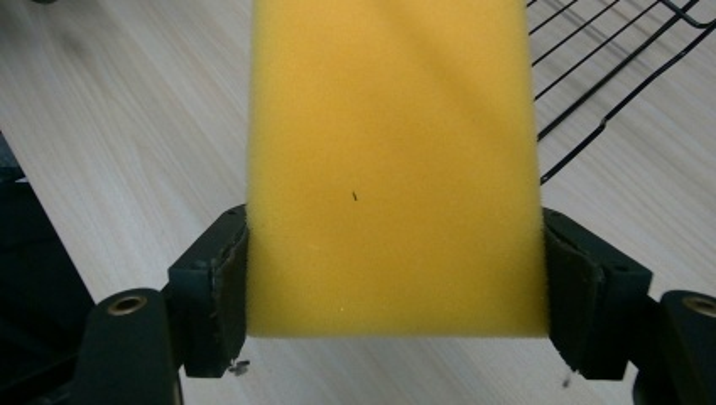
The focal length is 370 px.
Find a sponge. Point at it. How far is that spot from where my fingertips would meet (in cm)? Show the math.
Where the fingertips would meet: at (386, 230), depth ≈ 11.2 cm
Sponge: at (395, 248), depth ≈ 8.3 cm
Forward = object depth - fingertip depth = 8.3 - 11.2 = -2.9 cm
Right of the fingertips ≈ 0.0 cm
Down from the fingertips ≈ 0.2 cm
Straight-line distance = sqrt(forward^2 + right^2 + down^2) = sqrt((-2.9)^2 + 0.0^2 + 0.2^2) = 2.9 cm
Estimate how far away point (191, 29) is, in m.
0.28
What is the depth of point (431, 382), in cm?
19.9
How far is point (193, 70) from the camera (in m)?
0.27
